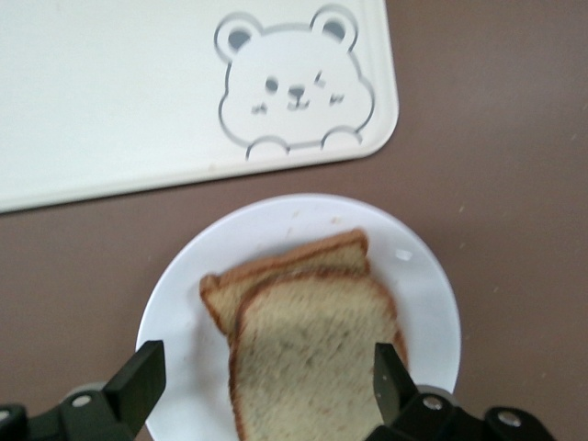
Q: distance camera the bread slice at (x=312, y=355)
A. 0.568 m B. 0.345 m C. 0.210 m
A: C
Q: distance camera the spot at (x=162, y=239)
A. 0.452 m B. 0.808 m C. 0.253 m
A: C
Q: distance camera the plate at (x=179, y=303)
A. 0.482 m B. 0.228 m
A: B
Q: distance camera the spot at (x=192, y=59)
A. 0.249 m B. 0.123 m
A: A
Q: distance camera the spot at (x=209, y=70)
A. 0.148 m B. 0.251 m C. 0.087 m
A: B
